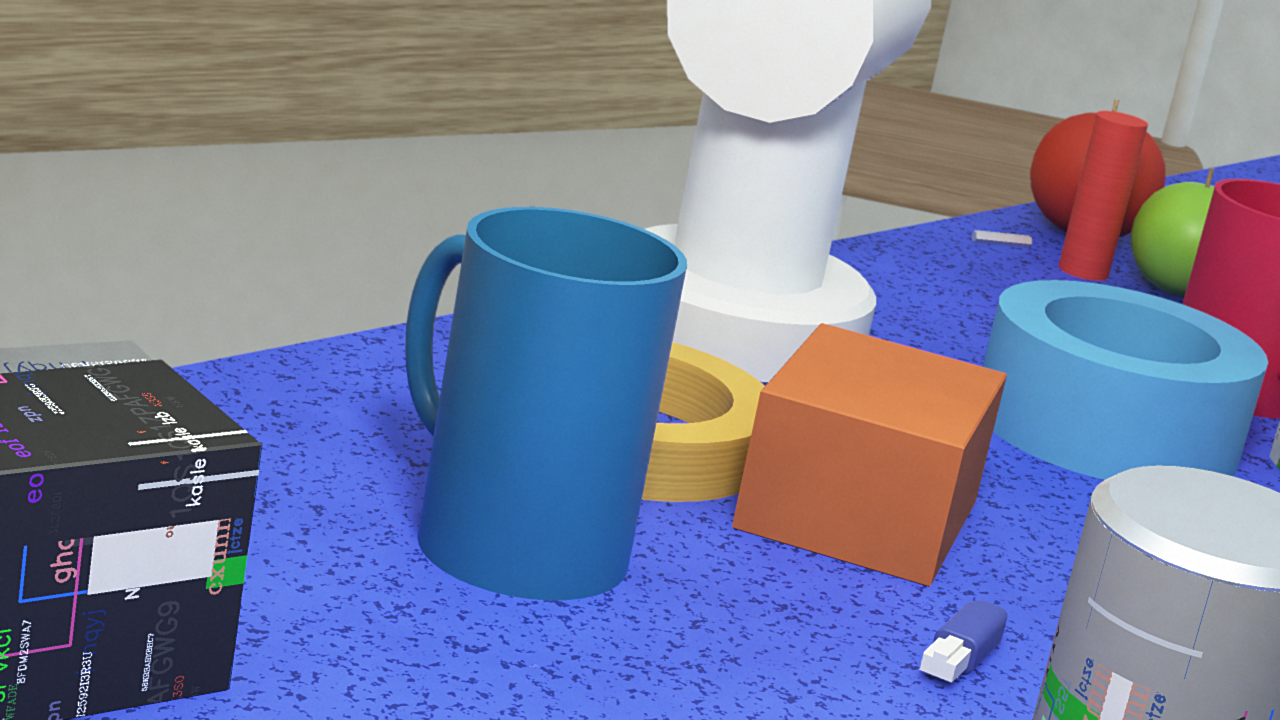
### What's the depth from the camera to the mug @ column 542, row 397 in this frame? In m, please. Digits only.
0.782

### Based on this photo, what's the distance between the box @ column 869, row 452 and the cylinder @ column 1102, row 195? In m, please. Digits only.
0.432

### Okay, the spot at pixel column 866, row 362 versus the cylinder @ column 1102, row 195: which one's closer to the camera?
spot at pixel column 866, row 362

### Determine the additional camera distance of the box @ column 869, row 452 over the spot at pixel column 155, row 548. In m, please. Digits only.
0.184

